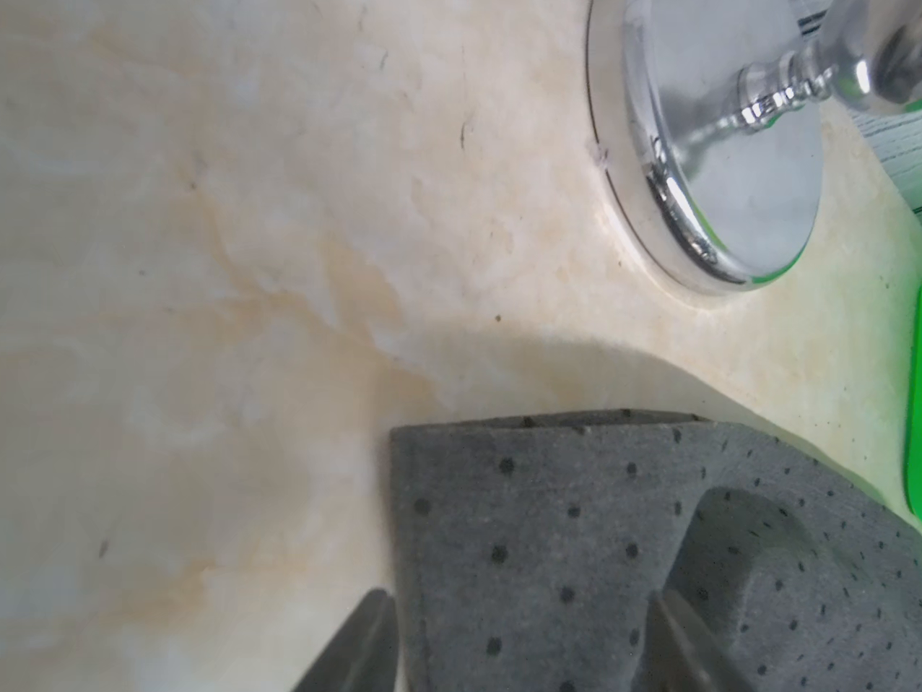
> Can you tell how far the cloth at (561, 514) is from the camera, in centimetres? Roughly is fine. Number only.
14
> Lateral offset direction of the cloth at (561, 514) relative to the TCP: left or right?
right
